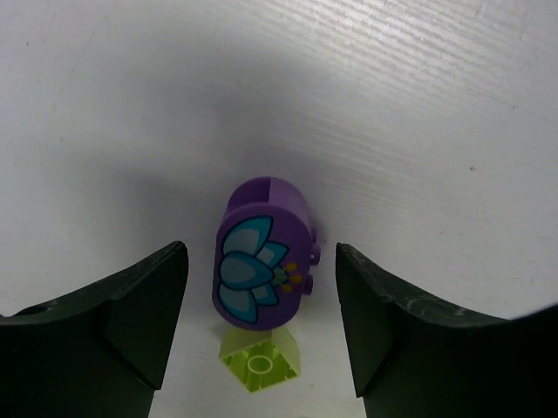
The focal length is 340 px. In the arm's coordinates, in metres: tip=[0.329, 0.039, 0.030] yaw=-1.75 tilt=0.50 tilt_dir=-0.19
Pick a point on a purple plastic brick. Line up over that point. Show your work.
Purple plastic brick: pixel (266, 250)
Spot straight below the gripper: (260, 250)
Gap right in the image ≈ 0.003 m
Gap up in the image ≈ 0.006 m
Image right, in the arm's axes = (cos(yaw), sin(yaw)) = (cos(-1.75), sin(-1.75)) = (-0.178, -0.984)
Image up, in the arm's axes = (-sin(yaw), cos(yaw)) = (0.984, -0.178)
Move = gap right * image right + gap up * image up = 0.003 * (-0.178, -0.984) + 0.006 * (0.984, -0.178) = (0.005, -0.004) m
New position = tip + move = (0.329, 0.039) + (0.005, -0.004) = (0.334, 0.035) m
Length of the move = sqrt(0.005^2 + (-0.004)^2) = 0.006 m
Lined up before moving (within 0.02 m)? 0.006 < 0.02, so yes
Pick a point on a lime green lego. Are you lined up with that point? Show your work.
Lime green lego: pixel (262, 357)
Spot straight below the gripper: (260, 250)
Gap right in the image ≈ 0.000 m
Gap up in the image ≈ -0.063 m
Image right, in the arm's axes = (cos(yaw), sin(yaw)) = (cos(-1.75), sin(-1.75)) = (-0.178, -0.984)
Image up, in the arm's axes = (-sin(yaw), cos(yaw)) = (0.984, -0.178)
Move = gap right * image right + gap up * image up = 0.000 * (-0.178, -0.984) + (-0.063) * (0.984, -0.178) = (-0.062, 0.011) m
New position = tip + move = (0.329, 0.039) + (-0.062, 0.011) = (0.267, 0.050) m
Length of the move = sqrt((-0.062)^2 + 0.011^2) = 0.063 m
Lined up (within 0.02 m)? 0.063 >= 0.02, so no
